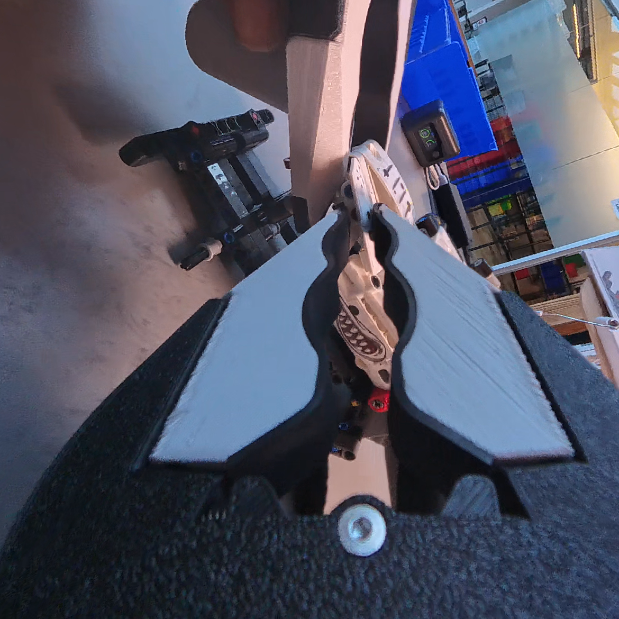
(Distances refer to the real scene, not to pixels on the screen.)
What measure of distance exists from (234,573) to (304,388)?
0.096 feet

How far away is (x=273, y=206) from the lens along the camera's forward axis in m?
0.166

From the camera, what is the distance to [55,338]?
12.4 centimetres

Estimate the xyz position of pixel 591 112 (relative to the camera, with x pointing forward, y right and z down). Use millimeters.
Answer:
(4005, 3048, -2119)

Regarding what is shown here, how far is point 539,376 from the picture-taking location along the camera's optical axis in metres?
0.074

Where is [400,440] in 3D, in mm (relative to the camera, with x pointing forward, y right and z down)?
(77, 17, 23)

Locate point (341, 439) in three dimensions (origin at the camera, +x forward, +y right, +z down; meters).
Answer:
(0.178, 0.014, 0.051)

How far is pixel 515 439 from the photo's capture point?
0.065 metres

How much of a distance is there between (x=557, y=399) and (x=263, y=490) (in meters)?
0.050

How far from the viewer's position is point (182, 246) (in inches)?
6.61

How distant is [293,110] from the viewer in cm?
12.3

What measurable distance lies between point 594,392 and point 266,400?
0.056 metres

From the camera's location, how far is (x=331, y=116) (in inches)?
4.84

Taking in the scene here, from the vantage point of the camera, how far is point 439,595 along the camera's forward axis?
0.049m

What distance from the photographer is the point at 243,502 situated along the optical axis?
0.207ft
